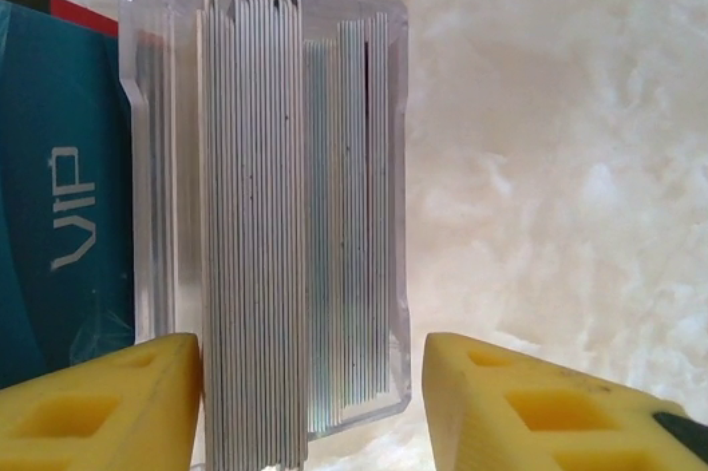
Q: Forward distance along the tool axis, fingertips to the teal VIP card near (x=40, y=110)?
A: about 0.4 inches
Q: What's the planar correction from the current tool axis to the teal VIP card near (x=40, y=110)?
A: left: 1.7 inches; up: 1.7 inches
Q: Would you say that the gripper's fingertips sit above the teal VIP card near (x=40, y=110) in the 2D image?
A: no
